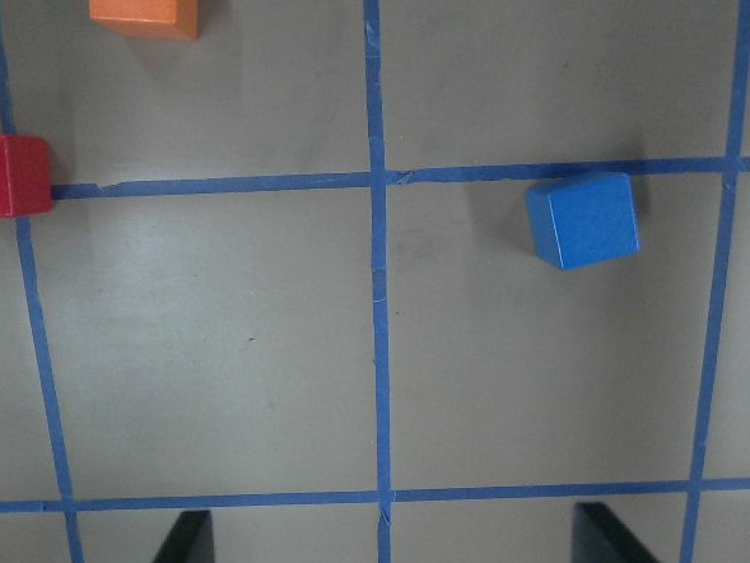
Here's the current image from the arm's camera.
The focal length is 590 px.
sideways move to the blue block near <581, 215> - Right by 12.8 cm.
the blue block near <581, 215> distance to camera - 35.2 cm.
